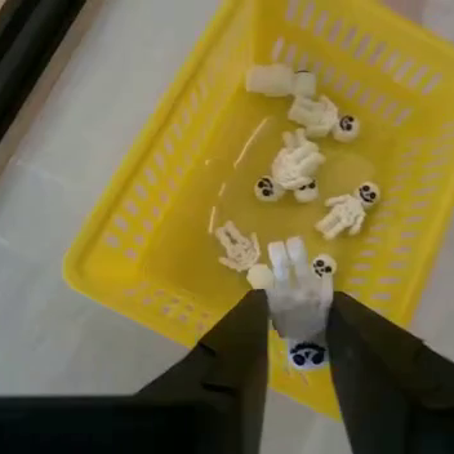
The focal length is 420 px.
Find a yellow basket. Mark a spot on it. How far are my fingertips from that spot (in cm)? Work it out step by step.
Where the fingertips would meet: pixel (299, 309), depth ~ 11.0 cm
Yellow basket: pixel (141, 245), depth ~ 17.7 cm
Forward = object depth - fingertip depth = 17.7 - 11.0 = 6.7 cm
Right of the fingertips ~ -6.1 cm
Down from the fingertips ~ -1.5 cm
Distance = sqrt(forward**2 + right**2 + down**2) = sqrt(6.7**2 + (-6.1)**2 + (-1.5)**2) = 9.2 cm
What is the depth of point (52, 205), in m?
0.192
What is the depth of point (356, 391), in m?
0.083
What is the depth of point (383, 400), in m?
0.070
